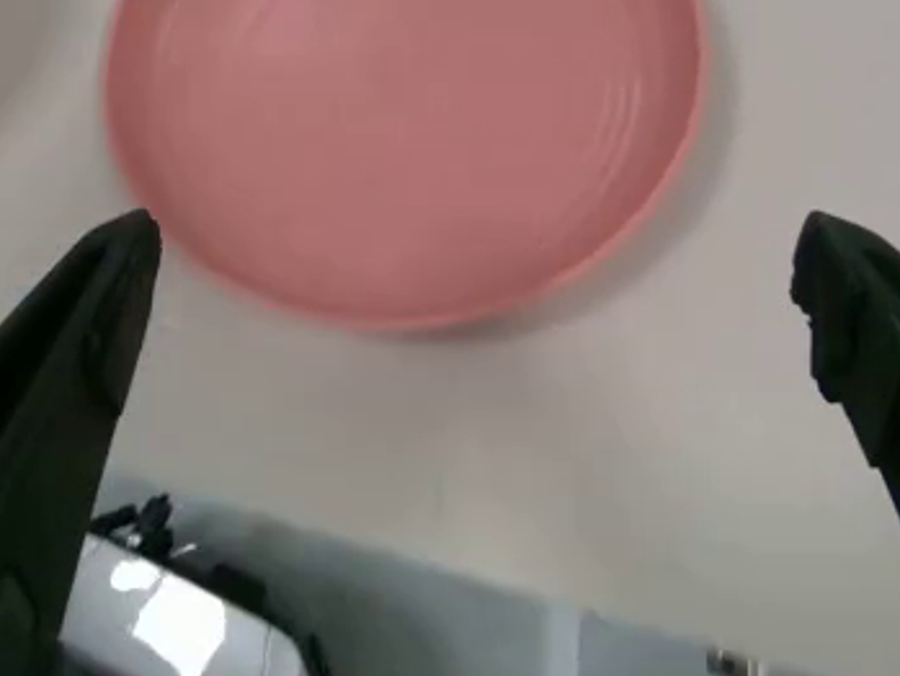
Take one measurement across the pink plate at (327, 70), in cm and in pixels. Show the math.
Real span ~ 16.8 cm
Endpoints: (107, 70), (702, 70)
Span in pixels = 702 - 107 = 595 px
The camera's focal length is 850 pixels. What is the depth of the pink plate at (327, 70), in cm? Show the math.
Depth = focal length * real span / span in pixels = 850 * 16.8 / 595 = 24.0 cm
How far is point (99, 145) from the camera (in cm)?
25.6
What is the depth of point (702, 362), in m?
0.217
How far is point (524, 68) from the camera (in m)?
0.251
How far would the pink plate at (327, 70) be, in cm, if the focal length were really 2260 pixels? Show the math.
Depth = focal length * real span / span in pixels = 2260 * 16.8 / 595 = 63.8 cm
